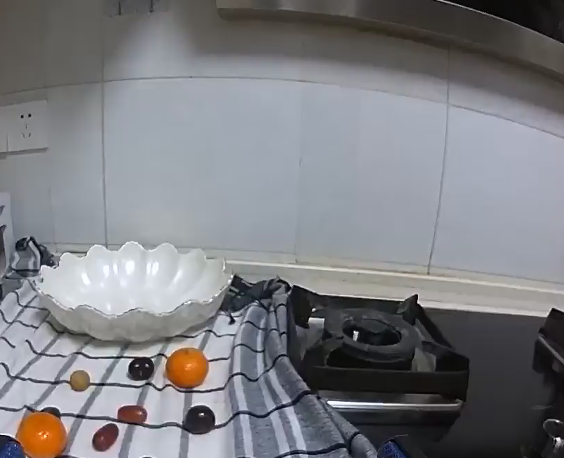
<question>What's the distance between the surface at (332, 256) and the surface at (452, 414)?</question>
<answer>38.1 centimetres.</answer>
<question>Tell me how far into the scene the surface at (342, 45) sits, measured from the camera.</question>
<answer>66.5 centimetres.</answer>
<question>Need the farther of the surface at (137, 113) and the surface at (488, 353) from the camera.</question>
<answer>The surface at (137, 113).</answer>
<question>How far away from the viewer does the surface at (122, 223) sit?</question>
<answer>71.6 centimetres.</answer>
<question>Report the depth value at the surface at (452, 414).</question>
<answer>41.4 centimetres.</answer>
